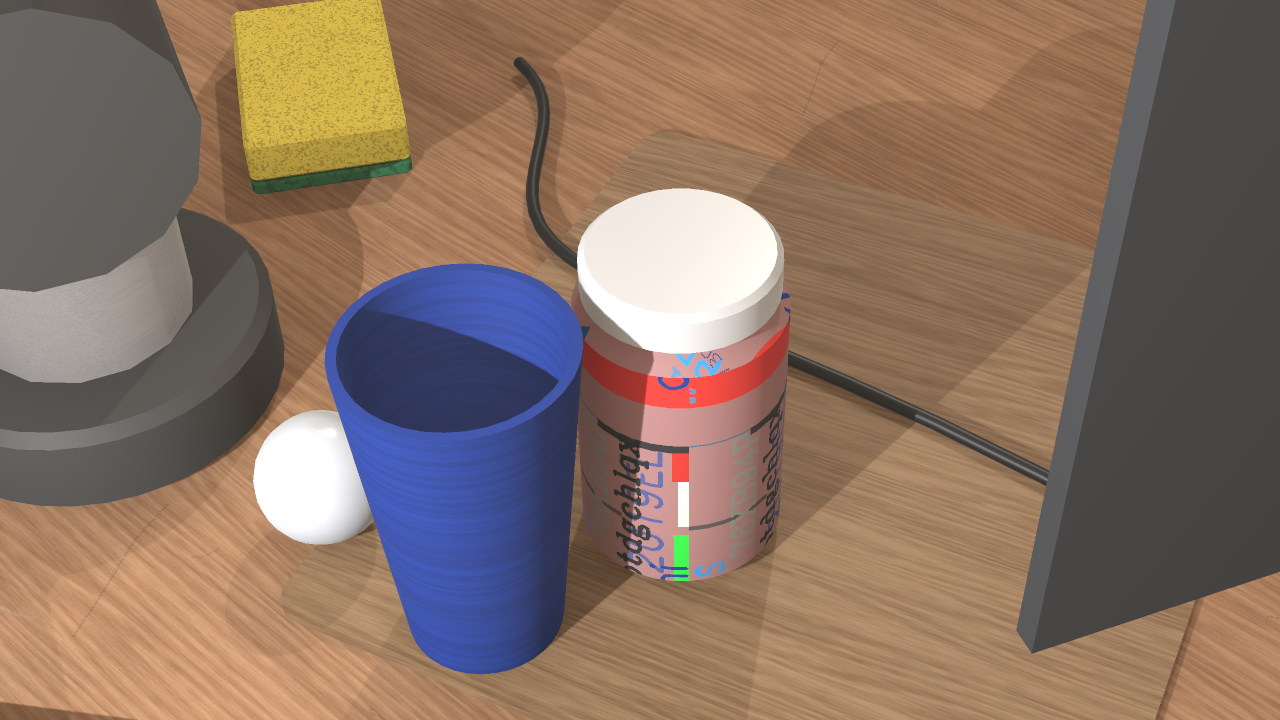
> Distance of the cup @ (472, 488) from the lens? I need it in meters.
0.470
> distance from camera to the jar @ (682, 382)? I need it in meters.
0.497
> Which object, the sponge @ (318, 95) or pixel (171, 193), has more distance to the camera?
sponge @ (318, 95)
